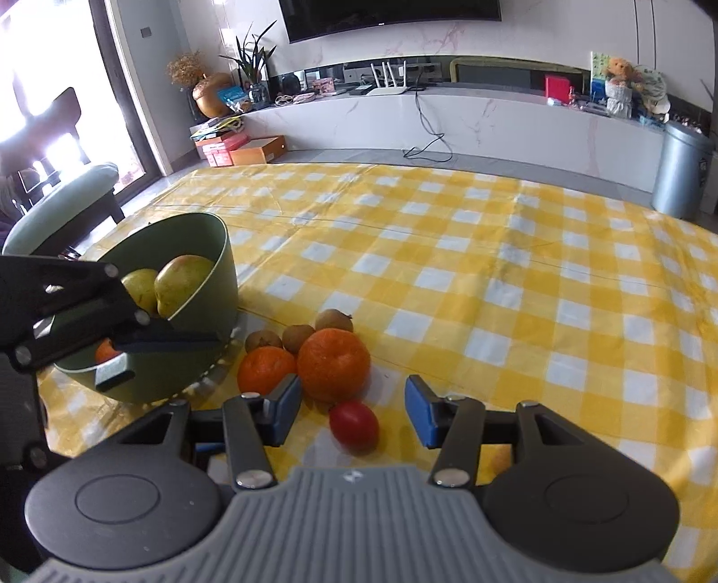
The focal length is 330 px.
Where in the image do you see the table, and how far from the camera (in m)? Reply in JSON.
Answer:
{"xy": [493, 250], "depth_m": 0.302}

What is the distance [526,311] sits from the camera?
0.807 ft

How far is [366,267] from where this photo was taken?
320 millimetres

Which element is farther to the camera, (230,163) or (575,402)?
(230,163)

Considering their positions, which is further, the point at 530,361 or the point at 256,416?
the point at 530,361

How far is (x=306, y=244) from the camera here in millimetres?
366

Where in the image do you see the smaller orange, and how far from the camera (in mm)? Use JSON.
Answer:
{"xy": [264, 367], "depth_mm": 208}

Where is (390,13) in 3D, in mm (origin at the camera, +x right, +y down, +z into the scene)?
(190, -1471, 1239)

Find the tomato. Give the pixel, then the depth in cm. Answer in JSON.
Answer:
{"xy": [354, 423], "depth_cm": 18.3}

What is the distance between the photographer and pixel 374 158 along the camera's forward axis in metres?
1.601

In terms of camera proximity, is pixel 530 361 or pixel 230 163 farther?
pixel 230 163

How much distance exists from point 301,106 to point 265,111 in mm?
295

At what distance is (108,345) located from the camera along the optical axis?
0.794 feet

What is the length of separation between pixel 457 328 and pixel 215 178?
594 mm

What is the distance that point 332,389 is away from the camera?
0.654ft

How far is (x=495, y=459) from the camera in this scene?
15.5cm

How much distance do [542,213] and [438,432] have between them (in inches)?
13.45

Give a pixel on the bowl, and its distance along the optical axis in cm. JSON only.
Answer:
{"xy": [211, 288], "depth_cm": 21.4}

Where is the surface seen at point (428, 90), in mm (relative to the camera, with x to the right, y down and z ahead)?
(375, -1051, 1411)

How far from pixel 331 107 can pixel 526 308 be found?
1.778 m

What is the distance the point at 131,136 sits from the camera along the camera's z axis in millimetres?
2071
